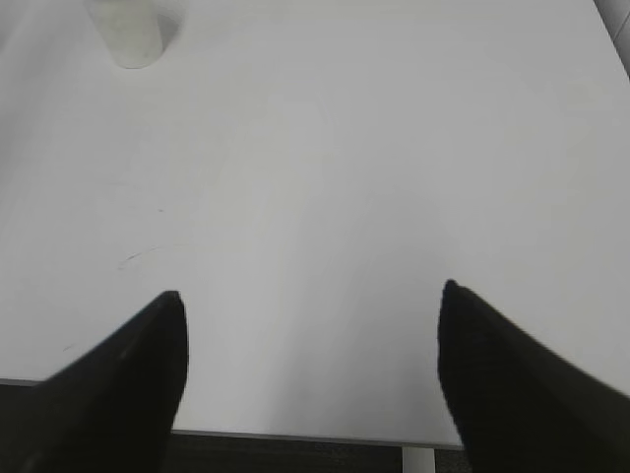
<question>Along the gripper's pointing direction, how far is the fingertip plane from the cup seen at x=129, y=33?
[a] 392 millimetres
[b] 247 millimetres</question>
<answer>a</answer>
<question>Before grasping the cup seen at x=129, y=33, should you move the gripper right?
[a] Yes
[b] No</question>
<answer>b</answer>
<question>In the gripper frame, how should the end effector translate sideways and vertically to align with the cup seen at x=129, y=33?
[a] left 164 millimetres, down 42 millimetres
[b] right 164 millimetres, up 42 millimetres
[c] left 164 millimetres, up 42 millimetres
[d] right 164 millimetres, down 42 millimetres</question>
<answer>c</answer>
